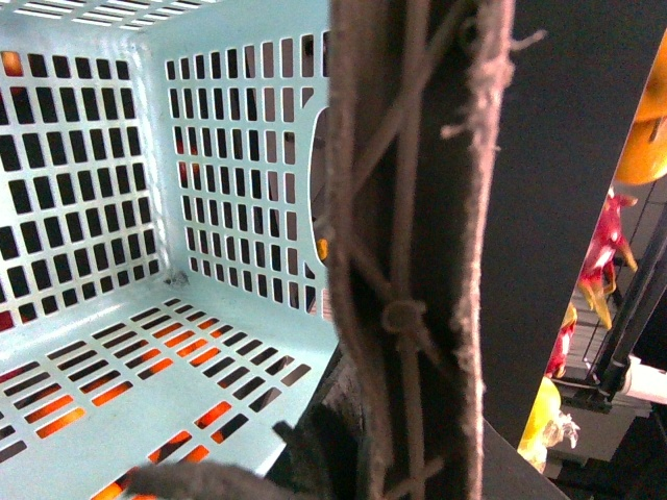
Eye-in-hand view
**how far away is the point at (x=103, y=220) from the camera in this shot
Options: 21.8 cm | 31.2 cm | 15.2 cm | 44.8 cm**
31.2 cm

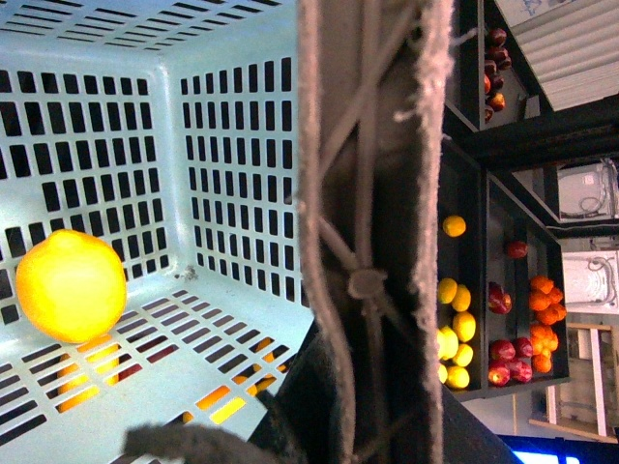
**how far away is the point at (x=33, y=353) from the camera in this shot
Options: 43.6 cm | 27.1 cm**
27.1 cm

